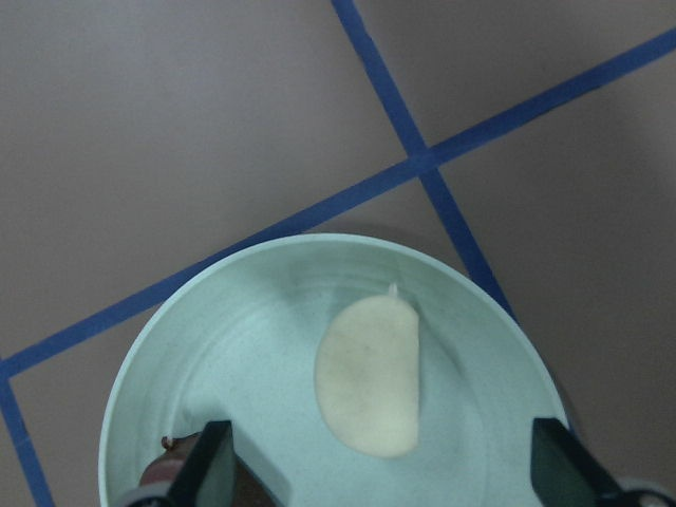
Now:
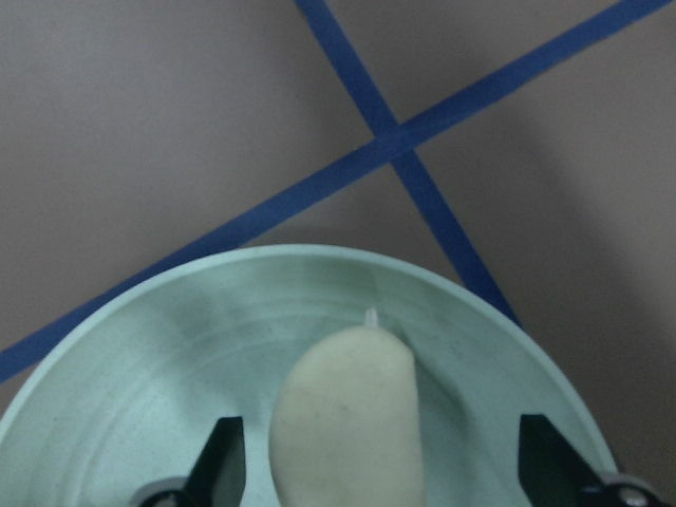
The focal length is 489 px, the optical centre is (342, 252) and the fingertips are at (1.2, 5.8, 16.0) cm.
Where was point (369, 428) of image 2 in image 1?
[384, 365]
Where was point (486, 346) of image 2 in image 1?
[477, 319]
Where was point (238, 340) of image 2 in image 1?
[297, 300]
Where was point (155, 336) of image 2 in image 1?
[239, 292]
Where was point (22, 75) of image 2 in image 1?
[155, 98]
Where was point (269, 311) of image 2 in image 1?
[320, 281]
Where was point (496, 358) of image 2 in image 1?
[485, 328]
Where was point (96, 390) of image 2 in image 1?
[196, 327]
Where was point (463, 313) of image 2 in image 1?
[461, 292]
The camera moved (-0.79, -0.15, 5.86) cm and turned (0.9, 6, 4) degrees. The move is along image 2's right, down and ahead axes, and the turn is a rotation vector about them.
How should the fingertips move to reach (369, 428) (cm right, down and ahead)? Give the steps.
In image 1: (384, 365)
Lens distortion: small
Corrected for the turn = (384, 365) rotated by (-0.9, -6, -4) degrees = (341, 371)
Parallax in y = 371 − 428 = -57 px
Pixels from centre = 371 − 252 = 119 px
Depth = (focal length × move down − pixels from centre × move ahead) ÷ parallax = (489 × (-0.15) − 119 × 5.86) ÷ (-57) = (-73.35 − 697.34) ÷ (-57) = -770.69 ÷ (-57) = 13.5 cm
Right of the camera = (x − centre x) × depth ÷ focal length = (369 − 342) × 13.5 ÷ 489 = 0.7 cm
Down from the camera = (y − centre y) × depth ÷ focal length = (428 − 252) × 13.5 ÷ 489 = 4.9 cm
Offset = (right, down, depth) − fingertips = (0.7, 4.9, 13.5) − (1.2, 5.8, 16.0) = (-0.5, -0.9, -2.5) cm
Would closing now pinch that exact spot? maybe
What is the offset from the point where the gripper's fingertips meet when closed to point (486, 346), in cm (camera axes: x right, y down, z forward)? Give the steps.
In image 1: (477, 319)
Lens distortion: small
Corrected for the turn = (477, 319) rotated by (-0.9, -6, -4) degrees = (428, 318)
Parallax in x = 428 − 486 = -58 px
Pixels from centre = 428 − 342 = 86 px
Depth = (focal length × move right − pixels from centre × move ahead) ÷ parallax = (489 × (-0.79) − 86 × 5.86) ÷ (-58) = (-386.31 − 503.96) ÷ (-58) = -890.27 ÷ (-58) = 15.3 cm
Right of the camera = (x − centre x) × depth ÷ focal length = (486 − 342) × 15.3 ÷ 489 = 4.5 cm
Down from the camera = (y − centre y) × depth ÷ focal length = (346 − 252) × 15.3 ÷ 489 = 2.9 cm
Offset = (right, down, depth) − fingertips = (4.5, 2.9, 15.3) − (1.2, 5.8, 16.0) = (3.3, -2.9, -0.7) cm
Would closing now pinch that exact spot? no
